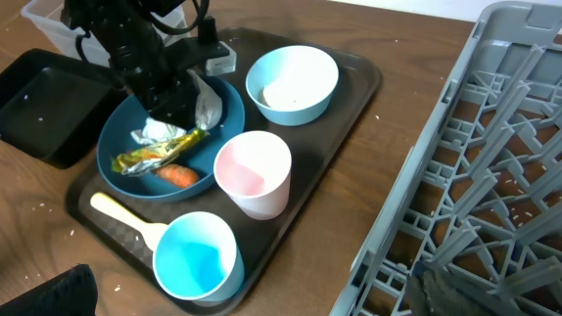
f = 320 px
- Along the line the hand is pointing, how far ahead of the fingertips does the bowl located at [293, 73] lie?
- Approximately 40.3 centimeters.
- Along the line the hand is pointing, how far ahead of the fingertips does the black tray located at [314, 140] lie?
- Approximately 32.3 centimeters.
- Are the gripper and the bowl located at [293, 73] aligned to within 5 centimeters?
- no
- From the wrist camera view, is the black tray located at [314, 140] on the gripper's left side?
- no
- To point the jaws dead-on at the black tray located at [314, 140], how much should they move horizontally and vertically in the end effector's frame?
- 8.7 centimeters to the right, 6.0 centimeters down.
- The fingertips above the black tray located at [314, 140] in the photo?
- No.
